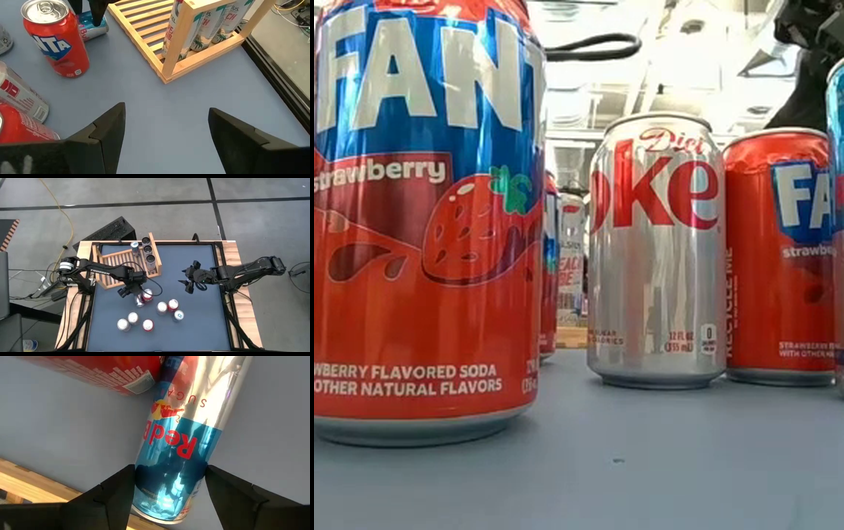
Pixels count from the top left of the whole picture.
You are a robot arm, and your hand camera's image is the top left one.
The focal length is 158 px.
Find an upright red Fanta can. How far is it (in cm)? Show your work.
Pixel: (57, 41)
Edges: (38, 46), (78, 24)
Size in the image = √((78 - 38)² + (46 - 24)²) = 46 px
True size ≈ 6.5 cm
Distance from the camera = focal length × true size / size in the image = 158 × 6.5 / 46 = 22.3 cm
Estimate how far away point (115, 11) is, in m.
0.39
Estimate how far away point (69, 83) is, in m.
0.29
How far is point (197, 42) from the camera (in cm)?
34.5
